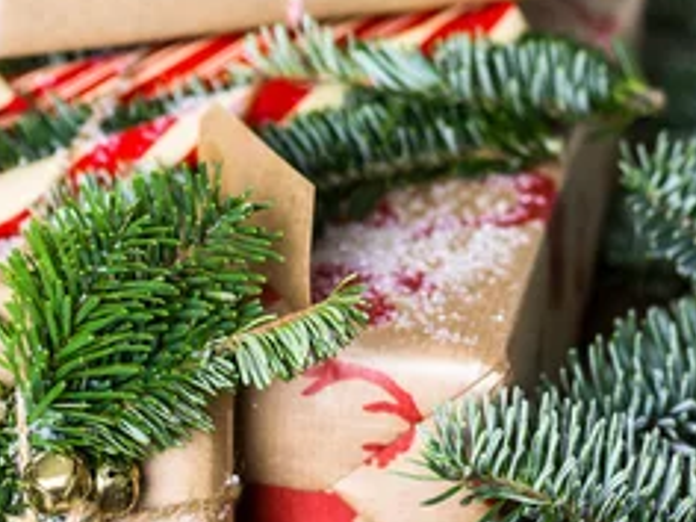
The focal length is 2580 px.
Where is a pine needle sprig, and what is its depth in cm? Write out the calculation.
Location: (467, 72)
Opposite edges: (252, 51), (653, 92)
Size in pixels = √((653 - 252)² + (92 - 51)²) = 403 px
True size ≈ 11.6 cm
Depth = focal length · true size / size in pixels = 2580 · 11.6 / 403 = 74.3 cm
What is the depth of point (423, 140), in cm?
74.2
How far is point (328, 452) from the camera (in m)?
0.660
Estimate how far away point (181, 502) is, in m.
0.622
